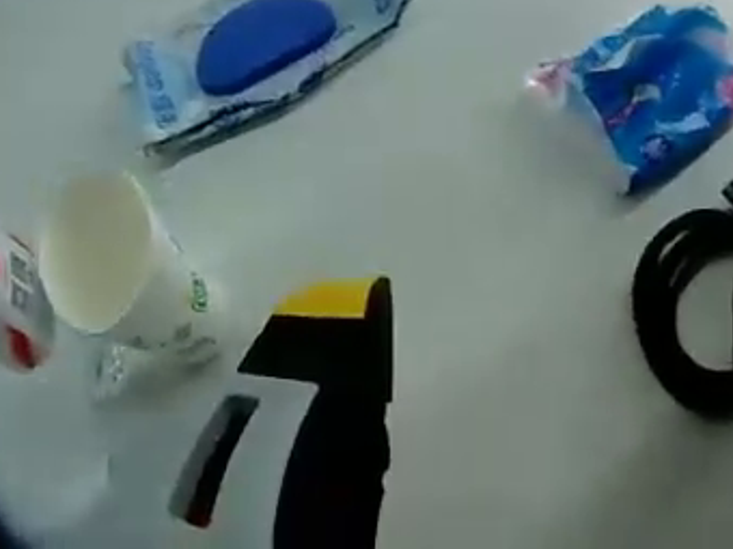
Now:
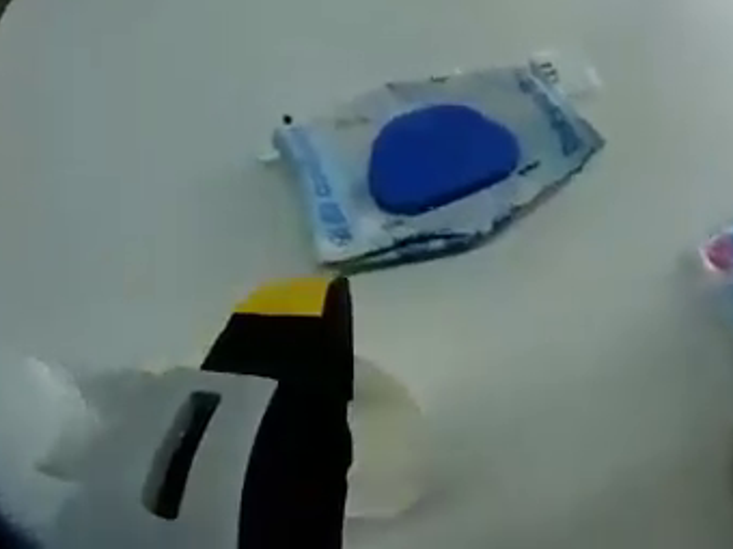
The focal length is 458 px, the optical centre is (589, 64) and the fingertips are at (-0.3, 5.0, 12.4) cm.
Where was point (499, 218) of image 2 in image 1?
[307, 78]
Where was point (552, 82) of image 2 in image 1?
out of view
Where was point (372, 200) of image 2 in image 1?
[199, 87]
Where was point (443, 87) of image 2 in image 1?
out of view
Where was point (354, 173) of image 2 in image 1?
[187, 69]
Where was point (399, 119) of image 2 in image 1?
[227, 16]
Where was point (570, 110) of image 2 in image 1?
out of view
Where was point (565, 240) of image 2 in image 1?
[379, 88]
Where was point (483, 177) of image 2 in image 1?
[299, 47]
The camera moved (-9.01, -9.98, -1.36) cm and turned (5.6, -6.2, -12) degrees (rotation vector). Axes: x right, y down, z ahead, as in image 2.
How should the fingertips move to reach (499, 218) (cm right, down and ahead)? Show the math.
Match in image 1: (307, 78)
Lens distortion: too large to triangulate
Estimated depth ≈ 28.5 cm
Right of the camera ≈ -5.9 cm
Down from the camera ≈ 10.1 cm
Offset = (right, down, depth) − fingertips = (-5.9, 10.1, 28.5) − (-0.3, 5.0, 12.4) = (-5.6, 5.1, 16.1) cm
Between the fingers? no
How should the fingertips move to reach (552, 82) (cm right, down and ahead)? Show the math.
Match in image 1: out of view, so can't triangulate
Estimated depth ≈ 38.0 cm
Right of the camera = (x − centre x) × depth ÷ focal length = (552 − 589) × 38.0 ÷ 458 = -3.1 cm
Down from the camera = (y − centre y) × depth ÷ focal length = (82 − 64) × 38.0 ÷ 458 = 1.5 cm
Offset = (right, down, depth) − fingertips = (-3.1, 1.5, 38.0) − (-0.3, 5.0, 12.4) = (-2.8, -3.5, 25.6) cm
Between the fingers? no
